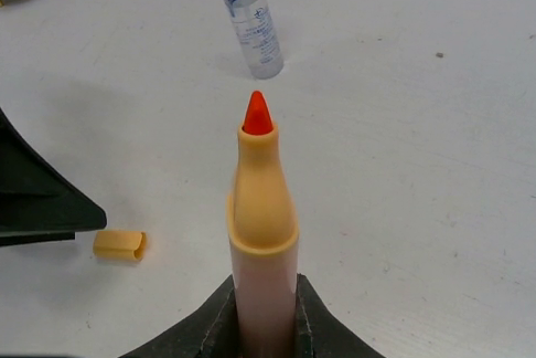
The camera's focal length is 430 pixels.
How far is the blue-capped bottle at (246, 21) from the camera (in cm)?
34.9
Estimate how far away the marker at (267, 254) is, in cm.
9.4
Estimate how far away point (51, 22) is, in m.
0.505
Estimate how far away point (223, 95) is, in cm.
39.7
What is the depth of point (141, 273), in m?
0.336
